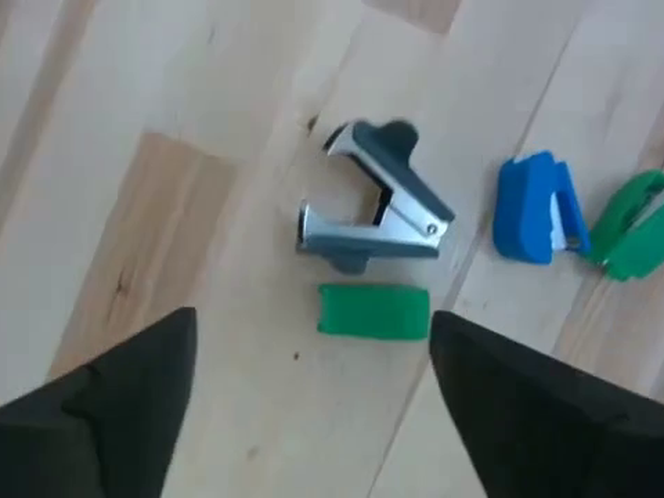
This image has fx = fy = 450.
Prompt: If a crop box centered on the staple remover at (408, 208) were slid until it was centered on the small green stapler at (646, 220), would it slide left or right?
Response: right

Prompt: Starting above the staple remover at (408, 208), does the gripper need to move left in the image to reach the small blue stapler at (538, 208)?
Response: no

Prompt: Which direction, left or right in the image, do you nudge the small green block at (374, 310) to move it farther from the small green stapler at (646, 220)?
Response: left

Prompt: Would a line sliding down from the top of the photo reach the staple remover at (408, 208) before the small green block at (374, 310)?
Response: yes

